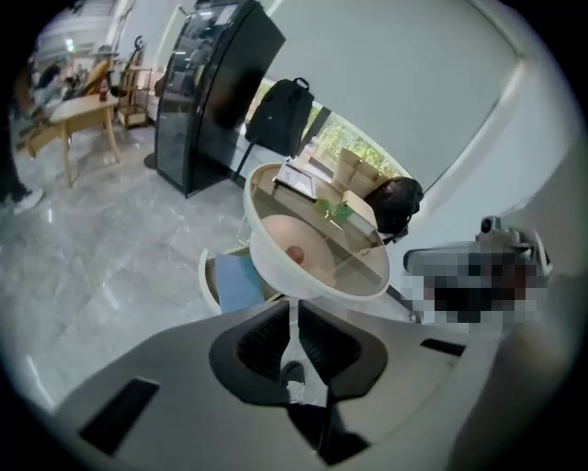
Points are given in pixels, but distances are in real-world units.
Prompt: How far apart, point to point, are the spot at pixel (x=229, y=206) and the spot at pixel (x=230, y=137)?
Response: 47.4 cm

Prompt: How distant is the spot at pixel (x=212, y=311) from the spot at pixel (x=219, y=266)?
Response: 21.0 cm

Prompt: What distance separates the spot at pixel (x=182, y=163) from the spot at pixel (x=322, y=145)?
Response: 102.8 cm

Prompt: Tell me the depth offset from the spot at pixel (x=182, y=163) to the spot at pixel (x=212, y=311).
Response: -15.0 cm

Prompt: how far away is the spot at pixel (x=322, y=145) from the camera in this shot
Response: 104.0 cm

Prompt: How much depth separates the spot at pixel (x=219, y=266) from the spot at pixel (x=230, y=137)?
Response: 32.4 cm

